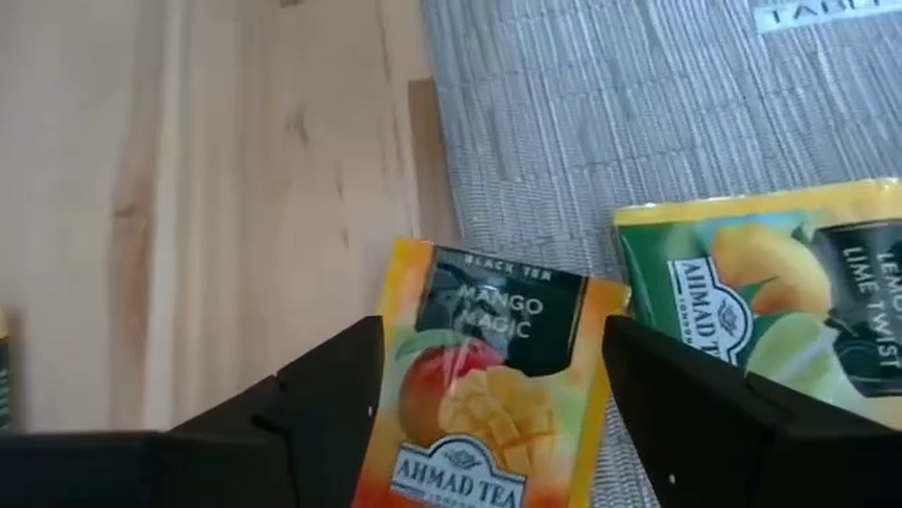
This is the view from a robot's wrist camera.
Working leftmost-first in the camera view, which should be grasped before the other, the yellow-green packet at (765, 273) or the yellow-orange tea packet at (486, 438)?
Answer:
the yellow-orange tea packet
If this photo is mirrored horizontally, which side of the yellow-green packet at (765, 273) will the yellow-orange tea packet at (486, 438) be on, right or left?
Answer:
right
